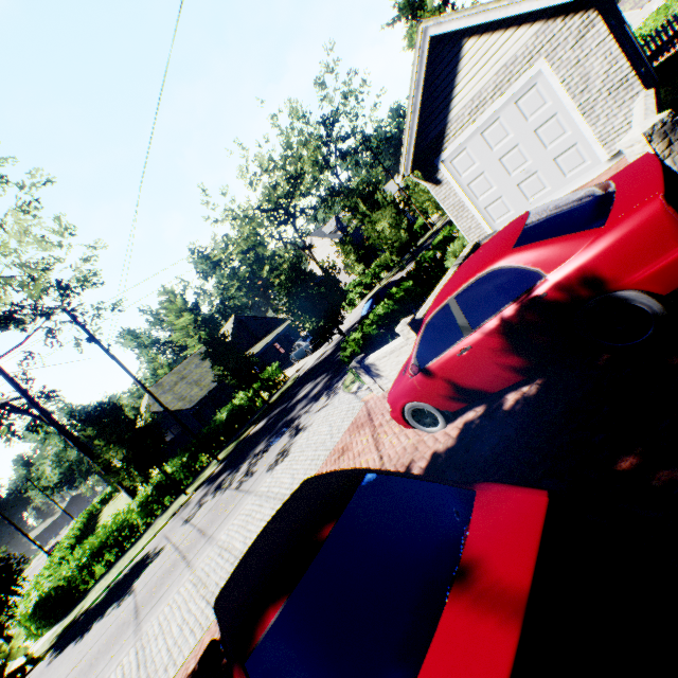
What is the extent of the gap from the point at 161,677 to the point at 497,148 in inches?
603

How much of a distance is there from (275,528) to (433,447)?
123 inches

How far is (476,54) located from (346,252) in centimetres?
2444

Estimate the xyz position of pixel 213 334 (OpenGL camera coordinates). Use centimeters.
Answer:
(-816, 31, -2205)

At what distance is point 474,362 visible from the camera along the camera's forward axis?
14.3 ft

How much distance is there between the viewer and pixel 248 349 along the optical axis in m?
36.8

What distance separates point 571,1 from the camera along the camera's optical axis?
7453 millimetres

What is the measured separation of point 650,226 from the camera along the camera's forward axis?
2.80 m

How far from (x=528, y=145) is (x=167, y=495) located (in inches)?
964

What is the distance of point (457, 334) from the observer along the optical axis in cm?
442

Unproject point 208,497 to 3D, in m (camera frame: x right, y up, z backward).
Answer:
(-6.15, -7.45, -15.95)

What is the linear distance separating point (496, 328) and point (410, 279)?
10.7 m

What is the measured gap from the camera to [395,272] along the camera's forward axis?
33.9 m

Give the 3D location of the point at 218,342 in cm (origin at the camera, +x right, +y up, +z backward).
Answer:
(-803, -25, -2264)

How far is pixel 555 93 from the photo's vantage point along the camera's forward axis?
850 centimetres

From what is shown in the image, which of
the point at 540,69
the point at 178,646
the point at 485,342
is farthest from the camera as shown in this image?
the point at 540,69

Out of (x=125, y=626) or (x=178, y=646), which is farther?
(x=125, y=626)

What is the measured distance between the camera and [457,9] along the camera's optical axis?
19.0 metres

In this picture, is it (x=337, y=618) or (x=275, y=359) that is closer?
(x=337, y=618)

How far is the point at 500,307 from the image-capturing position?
12.8 feet

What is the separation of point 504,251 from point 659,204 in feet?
4.15

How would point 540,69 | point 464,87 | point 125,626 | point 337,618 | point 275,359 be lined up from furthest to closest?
point 275,359
point 125,626
point 464,87
point 540,69
point 337,618

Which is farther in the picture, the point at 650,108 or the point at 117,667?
the point at 117,667
